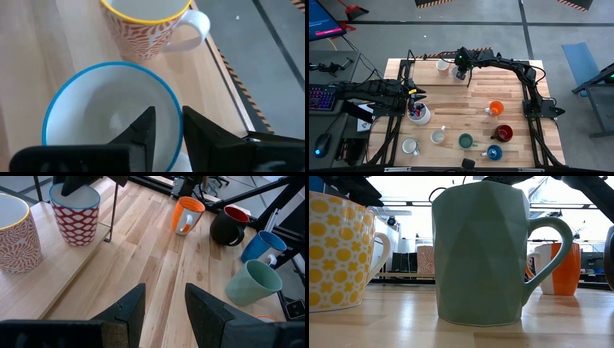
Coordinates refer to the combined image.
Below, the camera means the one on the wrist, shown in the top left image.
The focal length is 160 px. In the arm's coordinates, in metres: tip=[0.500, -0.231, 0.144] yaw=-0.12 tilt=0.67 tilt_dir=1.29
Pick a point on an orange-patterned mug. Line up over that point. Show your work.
Orange-patterned mug: at (142, 23)
Going straight down, the gripper lands at: (170, 113)
Error right in the picture ≈ -0.022 m
Error up in the picture ≈ 0.065 m
Picture right, in the arm's axes = (cos(yaw), sin(yaw)) = (cos(-0.12), sin(-0.12)) = (0.993, -0.120)
Picture up, in the arm's axes = (-sin(yaw), cos(yaw)) = (0.120, 0.993)
Move = error right × picture right + error up × picture up = -0.022 × (0.993, -0.120) + 0.065 × (0.120, 0.993) = (-0.014, 0.067) m
New position = tip + move = (0.500, -0.231) + (-0.014, 0.067) = (0.486, -0.164) m
Length of the move = √((-0.014)² + 0.067²) = 0.068 m
Lined up before the move (within 0.02 m)? 0.068 ≥ 0.02, so no
